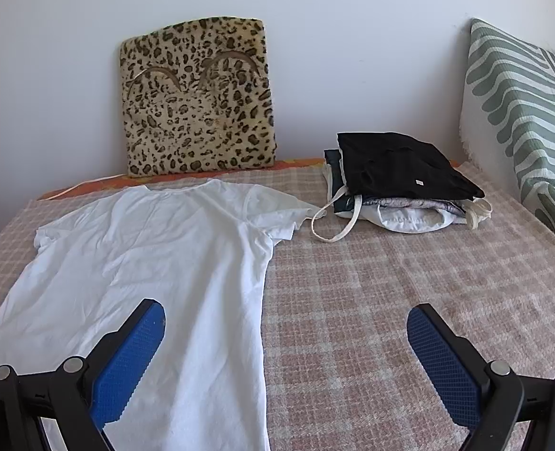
How far is pixel x=254, y=183 from where the picture was taken?

about 55.6 centimeters

Please report the distance between the lens and pixel x=160, y=190.

about 55.5 centimeters

I want to know how far pixel x=160, y=299 is from the camera.

about 30.9 centimeters

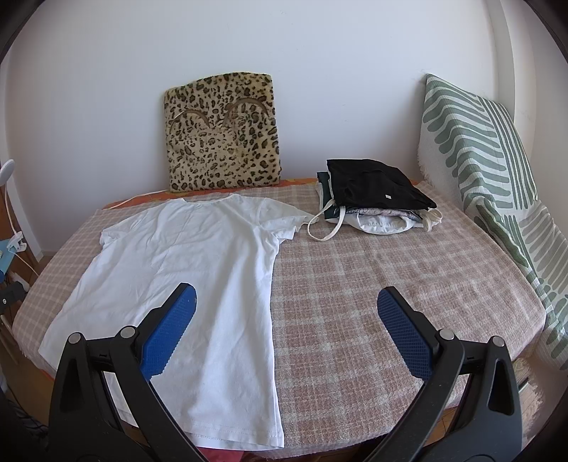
How far is pixel x=387, y=254 from where the picture was taken?

about 35.1 centimeters

Please report the distance between the lens and pixel x=185, y=217.

about 48.5 centimeters

I want to know how far pixel x=251, y=348 is from the camera.

about 22.0 centimeters

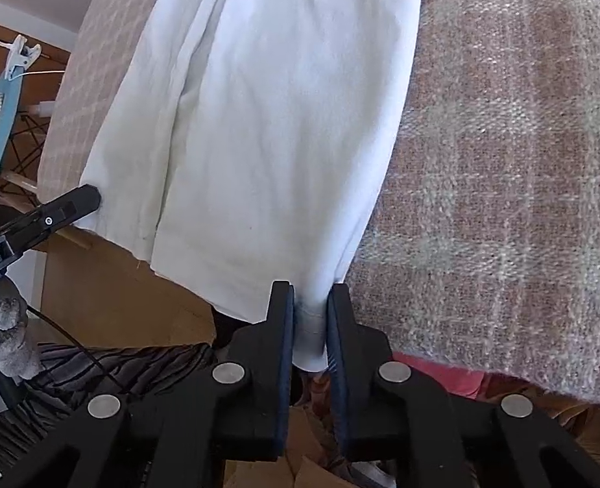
How far is pixel x=139, y=200 from where the picture was taken?

about 23.1 centimeters

Please report the distance between the lens and pixel x=533, y=48.

about 10.3 centimeters

I want to know how far pixel x=2, y=105 is from the camera.

about 73.4 centimeters

